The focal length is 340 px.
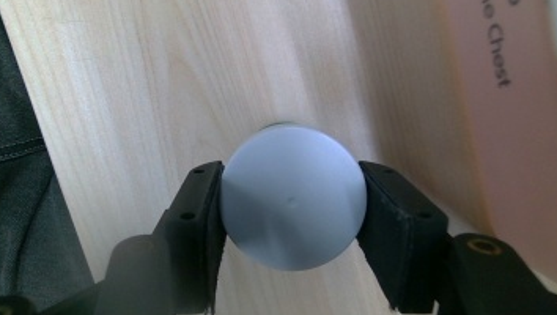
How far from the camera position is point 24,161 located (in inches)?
9.23

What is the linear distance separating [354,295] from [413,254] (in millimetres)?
97

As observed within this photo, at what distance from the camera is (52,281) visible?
8.60 inches

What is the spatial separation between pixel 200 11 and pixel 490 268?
13.8 cm

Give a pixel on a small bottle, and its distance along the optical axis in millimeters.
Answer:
[291, 199], 89 millimeters

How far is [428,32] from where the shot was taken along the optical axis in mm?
145

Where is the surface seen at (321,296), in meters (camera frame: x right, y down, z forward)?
(0.020, 0.066, 0.160)

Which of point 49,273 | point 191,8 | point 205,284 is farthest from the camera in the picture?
point 49,273

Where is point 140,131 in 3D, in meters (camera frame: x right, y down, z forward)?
(-0.063, -0.012, 0.153)

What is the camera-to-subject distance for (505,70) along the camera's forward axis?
0.111 m

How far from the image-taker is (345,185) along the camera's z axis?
0.090 meters

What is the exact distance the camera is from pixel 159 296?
0.180 feet

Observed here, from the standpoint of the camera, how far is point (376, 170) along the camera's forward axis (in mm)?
97

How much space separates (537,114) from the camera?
0.102 metres

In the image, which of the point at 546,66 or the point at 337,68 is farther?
the point at 337,68

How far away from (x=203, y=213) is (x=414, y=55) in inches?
4.53

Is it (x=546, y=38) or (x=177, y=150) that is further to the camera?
(x=177, y=150)

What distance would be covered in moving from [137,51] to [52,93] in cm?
4.5
